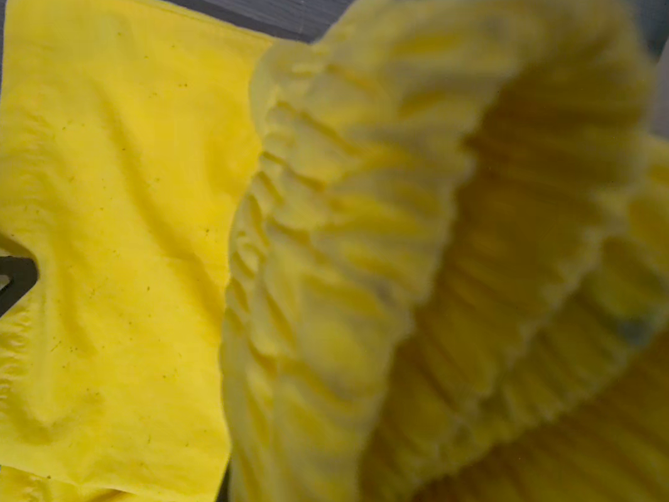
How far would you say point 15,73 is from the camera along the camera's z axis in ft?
0.879

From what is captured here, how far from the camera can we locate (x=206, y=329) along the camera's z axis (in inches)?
11.45

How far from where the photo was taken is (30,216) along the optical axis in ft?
0.885

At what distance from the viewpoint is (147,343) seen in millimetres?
283

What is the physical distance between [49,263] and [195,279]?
0.095 metres

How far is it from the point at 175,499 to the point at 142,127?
0.239 m

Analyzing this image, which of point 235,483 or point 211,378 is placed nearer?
point 235,483

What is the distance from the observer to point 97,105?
0.917 ft

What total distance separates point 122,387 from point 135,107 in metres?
0.180

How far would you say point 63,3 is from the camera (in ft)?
0.918

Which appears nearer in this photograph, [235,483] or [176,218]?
[235,483]

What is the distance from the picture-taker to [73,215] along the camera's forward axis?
27.7 centimetres

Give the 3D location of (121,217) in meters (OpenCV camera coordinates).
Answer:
(-0.147, -0.022, 0.282)

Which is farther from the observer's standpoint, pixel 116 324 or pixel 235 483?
pixel 116 324

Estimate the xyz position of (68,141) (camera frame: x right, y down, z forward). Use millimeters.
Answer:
(-182, -70, 276)

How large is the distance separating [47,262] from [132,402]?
104 millimetres

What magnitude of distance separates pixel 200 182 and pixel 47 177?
3.95 inches

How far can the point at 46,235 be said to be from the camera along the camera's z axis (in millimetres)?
272

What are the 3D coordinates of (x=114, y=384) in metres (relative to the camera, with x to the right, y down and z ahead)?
(-0.150, 0.084, 0.279)

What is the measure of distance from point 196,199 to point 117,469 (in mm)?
176

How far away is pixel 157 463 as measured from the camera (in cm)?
28.2
